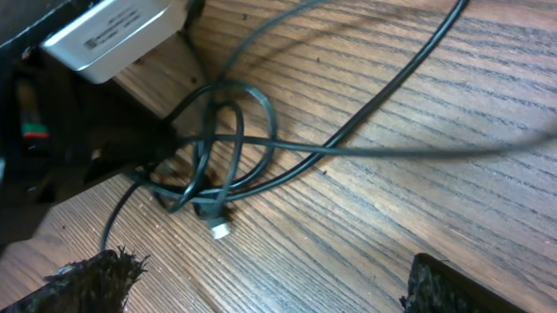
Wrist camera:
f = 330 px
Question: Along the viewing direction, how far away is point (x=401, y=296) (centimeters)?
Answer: 15.8 centimeters.

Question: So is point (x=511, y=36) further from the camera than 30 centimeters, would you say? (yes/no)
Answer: No.

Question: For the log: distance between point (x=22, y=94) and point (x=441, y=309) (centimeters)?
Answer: 14.6 centimeters.

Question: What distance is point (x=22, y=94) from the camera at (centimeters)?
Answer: 11.0 centimeters.

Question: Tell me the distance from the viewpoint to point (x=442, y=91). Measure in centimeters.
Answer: 15.6 centimeters.

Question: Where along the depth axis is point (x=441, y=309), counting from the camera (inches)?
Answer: 3.2 inches.

